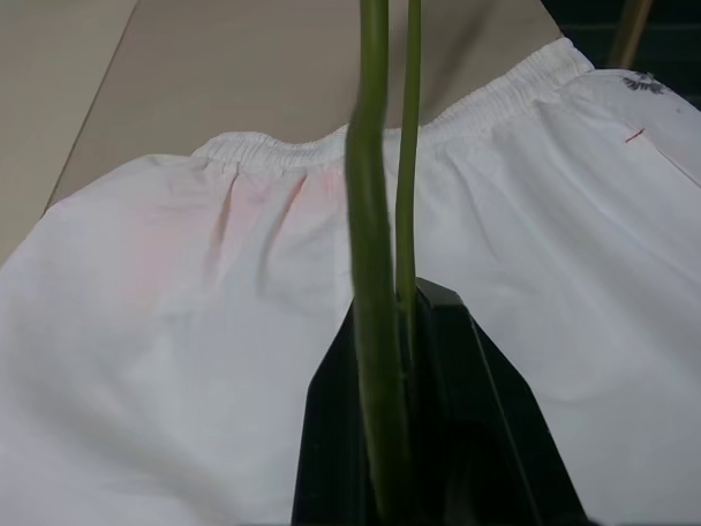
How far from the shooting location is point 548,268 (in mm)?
206

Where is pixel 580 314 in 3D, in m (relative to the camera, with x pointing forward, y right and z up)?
(0.193, 0.099, -0.022)

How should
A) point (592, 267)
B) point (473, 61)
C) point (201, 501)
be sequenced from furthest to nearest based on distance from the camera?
point (473, 61)
point (592, 267)
point (201, 501)

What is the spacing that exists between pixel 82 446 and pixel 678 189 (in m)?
0.271

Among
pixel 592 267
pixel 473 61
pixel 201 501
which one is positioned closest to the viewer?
pixel 201 501

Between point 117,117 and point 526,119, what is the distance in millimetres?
316

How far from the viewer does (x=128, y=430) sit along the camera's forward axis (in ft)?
0.588

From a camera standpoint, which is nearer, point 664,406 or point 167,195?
point 664,406

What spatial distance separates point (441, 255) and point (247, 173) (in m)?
0.116

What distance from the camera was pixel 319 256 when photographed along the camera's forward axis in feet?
0.681

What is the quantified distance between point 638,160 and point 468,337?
7.43 inches

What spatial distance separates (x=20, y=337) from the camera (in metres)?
0.215

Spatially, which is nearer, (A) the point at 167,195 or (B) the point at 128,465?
(B) the point at 128,465

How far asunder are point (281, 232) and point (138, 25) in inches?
15.09

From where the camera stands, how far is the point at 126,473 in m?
0.163

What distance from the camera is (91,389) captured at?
0.197 m

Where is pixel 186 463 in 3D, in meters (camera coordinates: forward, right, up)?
(0.165, -0.061, -0.074)

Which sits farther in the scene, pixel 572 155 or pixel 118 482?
pixel 572 155

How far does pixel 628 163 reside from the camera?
0.685ft

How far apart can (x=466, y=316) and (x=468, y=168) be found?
174mm

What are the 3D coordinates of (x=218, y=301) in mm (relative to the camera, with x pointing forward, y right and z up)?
(214, -63, -18)

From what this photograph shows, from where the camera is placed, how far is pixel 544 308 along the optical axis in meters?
0.196

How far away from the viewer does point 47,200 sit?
32.2 cm
